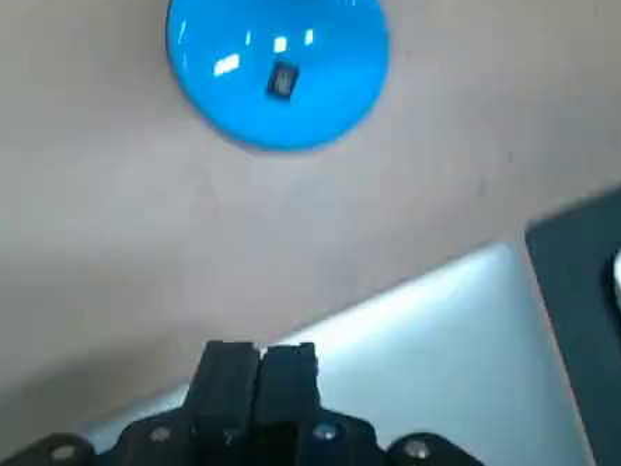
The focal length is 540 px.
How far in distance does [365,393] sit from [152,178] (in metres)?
0.18

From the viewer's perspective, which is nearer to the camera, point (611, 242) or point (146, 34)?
point (146, 34)

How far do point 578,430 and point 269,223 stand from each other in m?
0.27

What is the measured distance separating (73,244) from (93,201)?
1.03 inches

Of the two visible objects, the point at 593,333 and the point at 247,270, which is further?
the point at 593,333

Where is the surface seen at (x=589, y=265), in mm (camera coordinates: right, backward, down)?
(205, -405, 24)

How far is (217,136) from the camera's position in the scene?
32.1 centimetres

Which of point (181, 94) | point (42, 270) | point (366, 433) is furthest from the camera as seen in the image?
point (181, 94)

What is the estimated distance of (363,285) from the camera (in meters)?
0.35

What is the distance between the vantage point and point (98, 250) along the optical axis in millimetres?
299

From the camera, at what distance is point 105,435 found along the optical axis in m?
0.29

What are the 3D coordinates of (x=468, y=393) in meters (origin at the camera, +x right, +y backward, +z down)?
(0.104, -0.365, 0.105)

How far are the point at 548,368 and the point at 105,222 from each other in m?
0.31

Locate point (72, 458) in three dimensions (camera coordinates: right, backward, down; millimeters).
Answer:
(-42, -95, 39)

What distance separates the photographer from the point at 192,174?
316 millimetres

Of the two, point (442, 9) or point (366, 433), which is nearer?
point (366, 433)

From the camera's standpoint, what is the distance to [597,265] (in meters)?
0.41

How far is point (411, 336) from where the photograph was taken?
35.3 cm

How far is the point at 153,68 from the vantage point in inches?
12.20

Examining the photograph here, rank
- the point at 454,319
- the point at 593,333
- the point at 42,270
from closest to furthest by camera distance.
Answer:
the point at 42,270 < the point at 454,319 < the point at 593,333

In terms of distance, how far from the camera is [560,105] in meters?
0.40

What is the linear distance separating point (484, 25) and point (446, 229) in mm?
149

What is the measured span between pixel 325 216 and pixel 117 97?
0.14 metres
